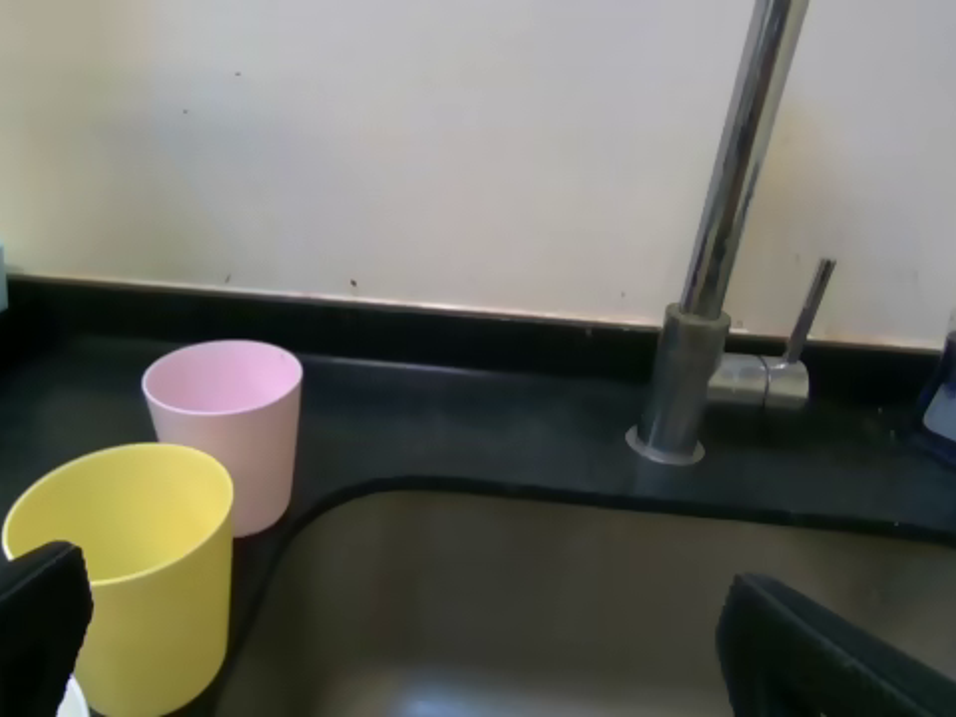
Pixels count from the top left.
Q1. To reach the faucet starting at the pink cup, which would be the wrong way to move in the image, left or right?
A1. left

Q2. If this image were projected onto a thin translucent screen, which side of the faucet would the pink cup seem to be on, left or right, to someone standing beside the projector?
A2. left

